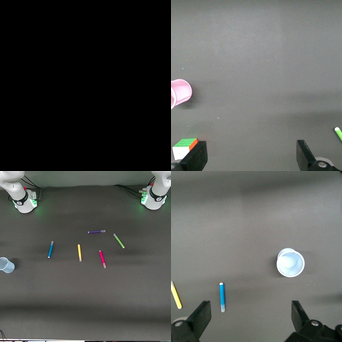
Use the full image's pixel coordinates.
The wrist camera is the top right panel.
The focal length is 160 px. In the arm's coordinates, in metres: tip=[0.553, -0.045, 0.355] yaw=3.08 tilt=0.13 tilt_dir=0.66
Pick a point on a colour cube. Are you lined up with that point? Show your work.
Colour cube: at (185, 147)
Where the gripper would land: (269, 91)
Gap right in the image ≈ -0.281 m
Gap up in the image ≈ -0.179 m
Image right, in the arm's axes = (cos(yaw), sin(yaw)) = (cos(3.08), sin(3.08)) = (-0.998, 0.062)
Image up, in the arm's axes = (-sin(yaw), cos(yaw)) = (-0.062, -0.998)
Move = gap right × image right + gap up × image up = -0.281 × (-0.998, 0.062) + (-0.179) × (-0.062, -0.998) = (0.292, 0.161) m
Target = tip + move = (0.553, -0.045) + (0.292, 0.161) = (0.845, 0.116) m
Length of the move = √(0.292² + 0.161²) = 0.333 m
Lined up (within 0.02 m)? 0.333 ≥ 0.02, so no
